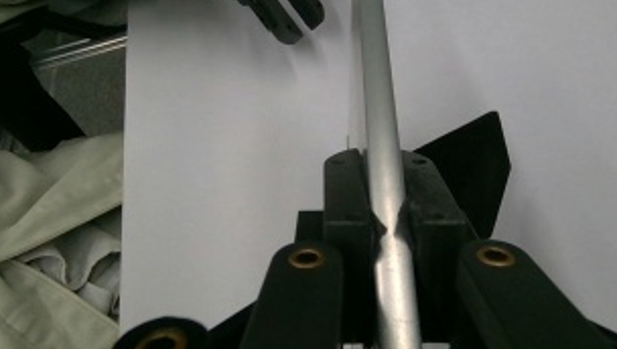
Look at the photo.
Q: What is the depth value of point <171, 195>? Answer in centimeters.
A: 31.4 cm.
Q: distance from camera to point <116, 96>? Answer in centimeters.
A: 117.2 cm.
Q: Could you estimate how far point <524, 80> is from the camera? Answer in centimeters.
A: 29.0 cm.
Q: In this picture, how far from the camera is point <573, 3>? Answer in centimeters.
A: 30.8 cm.
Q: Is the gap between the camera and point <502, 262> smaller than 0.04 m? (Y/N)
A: N.
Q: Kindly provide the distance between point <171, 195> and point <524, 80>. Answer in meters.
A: 0.256 m.
